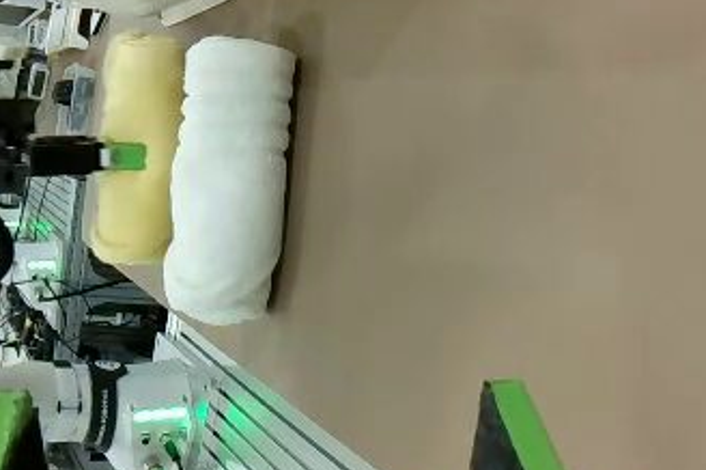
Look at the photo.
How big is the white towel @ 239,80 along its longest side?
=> 210 mm
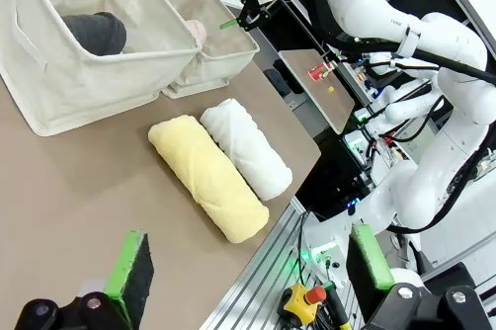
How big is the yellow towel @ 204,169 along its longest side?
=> 212 mm
